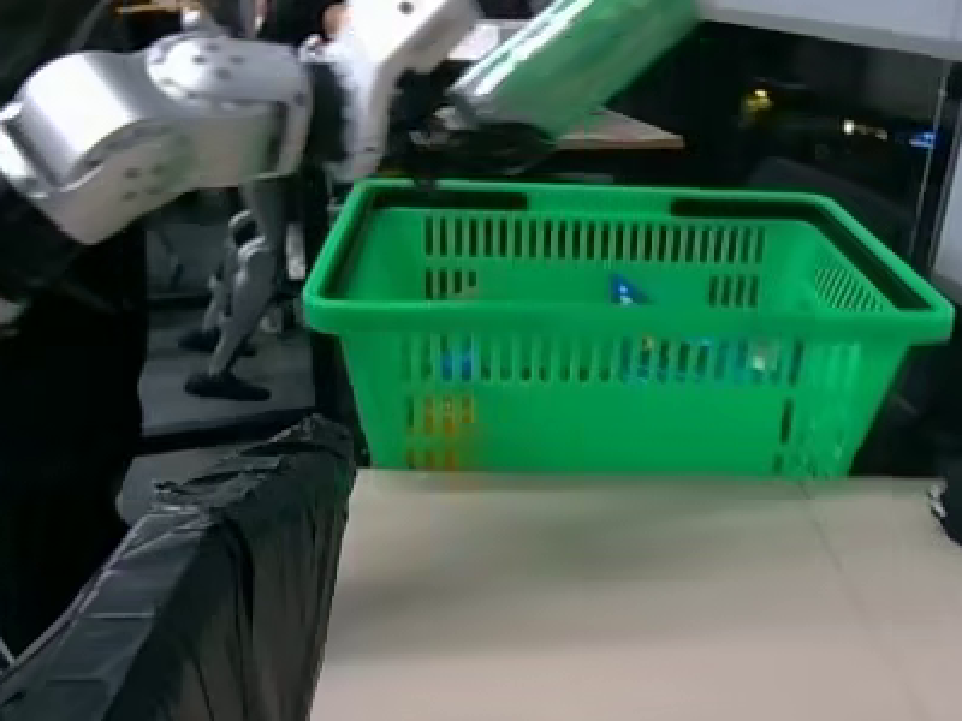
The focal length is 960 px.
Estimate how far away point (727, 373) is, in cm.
60.7
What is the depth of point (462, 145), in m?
0.440
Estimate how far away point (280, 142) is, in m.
0.401
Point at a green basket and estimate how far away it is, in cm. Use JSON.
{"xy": [496, 349], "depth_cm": 59.6}
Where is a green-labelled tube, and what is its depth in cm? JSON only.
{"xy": [554, 73], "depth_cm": 43.3}
